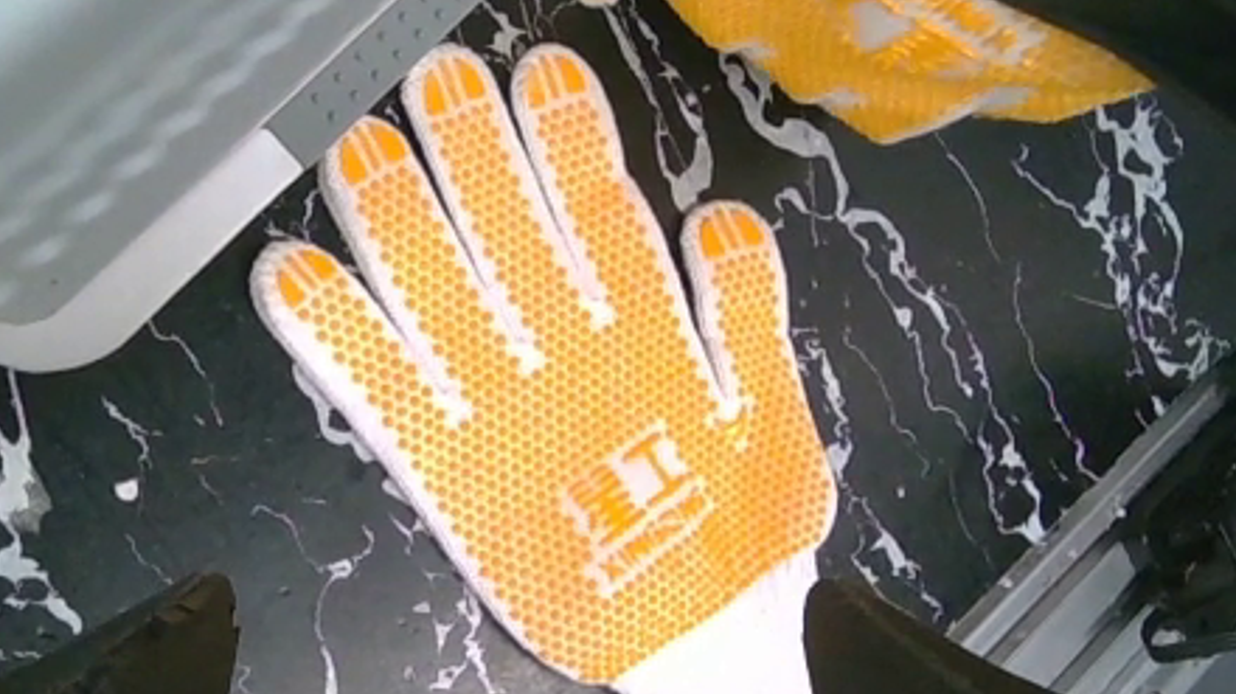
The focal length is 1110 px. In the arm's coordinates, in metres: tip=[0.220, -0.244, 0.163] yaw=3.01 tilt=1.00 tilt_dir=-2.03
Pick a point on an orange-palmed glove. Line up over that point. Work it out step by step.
Orange-palmed glove: at (605, 445)
Where the gripper would land: (260, 561)
Offset right in the picture ~ 0.096 m
Offset up in the picture ~ 0.032 m
Picture right, in the arm's axes = (cos(yaw), sin(yaw)) = (cos(3.01), sin(3.01)) = (-0.991, 0.131)
Picture up, in the arm's axes = (-sin(yaw), cos(yaw)) = (-0.131, -0.991)
Move = offset right * picture right + offset up * picture up = 0.096 * (-0.991, 0.131) + 0.032 * (-0.131, -0.991) = (-0.099, -0.019) m
Goal = tip + move = (0.220, -0.244) + (-0.099, -0.019) = (0.121, -0.263) m
Length of the move = sqrt((-0.099)**2 + (-0.019)**2) = 0.101 m
Already lined up (within 0.02 m)? 0.101 >= 0.02, so no
